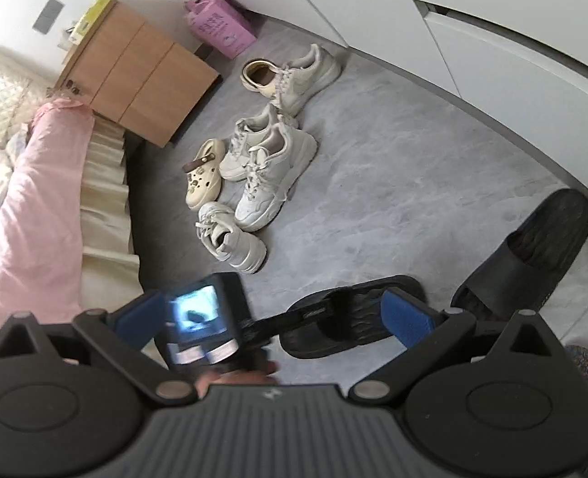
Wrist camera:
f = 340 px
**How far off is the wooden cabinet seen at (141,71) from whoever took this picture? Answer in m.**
1.067m

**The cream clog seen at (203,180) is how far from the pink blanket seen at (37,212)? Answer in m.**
0.504m

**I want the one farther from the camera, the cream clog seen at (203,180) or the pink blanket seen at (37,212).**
The cream clog

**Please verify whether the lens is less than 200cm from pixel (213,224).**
Yes

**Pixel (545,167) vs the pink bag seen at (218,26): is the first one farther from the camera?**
No

